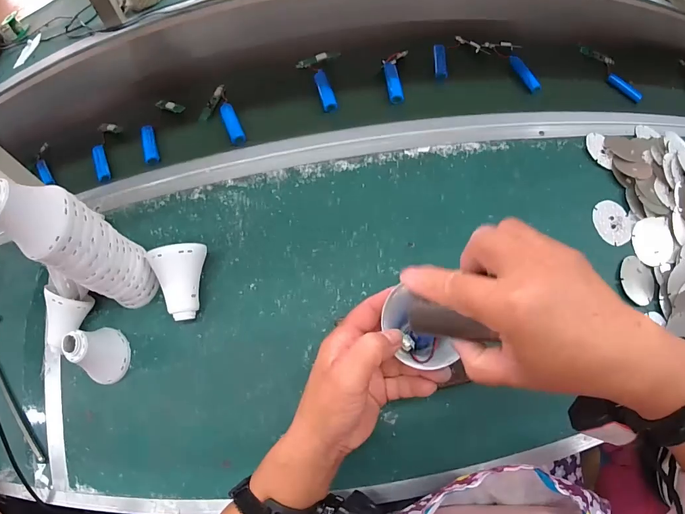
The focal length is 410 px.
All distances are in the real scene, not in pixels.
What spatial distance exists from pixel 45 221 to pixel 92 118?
0.374m

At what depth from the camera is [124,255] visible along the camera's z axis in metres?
0.364

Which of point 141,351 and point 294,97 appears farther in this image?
point 294,97

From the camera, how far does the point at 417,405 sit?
368mm

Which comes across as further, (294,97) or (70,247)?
(294,97)

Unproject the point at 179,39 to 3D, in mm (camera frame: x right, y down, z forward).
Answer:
(-235, -330, 505)

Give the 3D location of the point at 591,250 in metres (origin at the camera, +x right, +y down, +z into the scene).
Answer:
(0.301, -0.012, 0.422)

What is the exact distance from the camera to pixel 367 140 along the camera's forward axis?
19.12 inches

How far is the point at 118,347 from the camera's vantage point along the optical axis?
1.288ft

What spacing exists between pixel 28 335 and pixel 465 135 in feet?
2.082

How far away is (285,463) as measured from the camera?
24.9cm

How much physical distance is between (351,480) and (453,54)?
0.585 meters

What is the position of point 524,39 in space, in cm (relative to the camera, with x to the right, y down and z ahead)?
(30.2, -36.1, 54.9)

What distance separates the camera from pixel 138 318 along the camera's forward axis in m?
0.417

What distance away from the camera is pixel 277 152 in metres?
0.485

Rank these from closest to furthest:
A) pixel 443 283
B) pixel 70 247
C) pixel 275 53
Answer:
1. pixel 443 283
2. pixel 70 247
3. pixel 275 53

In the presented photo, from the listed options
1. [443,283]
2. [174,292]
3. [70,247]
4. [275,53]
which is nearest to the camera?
[443,283]

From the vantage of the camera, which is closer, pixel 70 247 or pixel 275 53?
pixel 70 247

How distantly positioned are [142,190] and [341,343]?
36.3cm

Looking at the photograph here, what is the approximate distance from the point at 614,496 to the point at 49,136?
3.728 feet

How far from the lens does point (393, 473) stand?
348 mm

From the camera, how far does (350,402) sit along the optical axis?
0.245 metres

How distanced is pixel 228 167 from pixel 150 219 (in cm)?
11.9
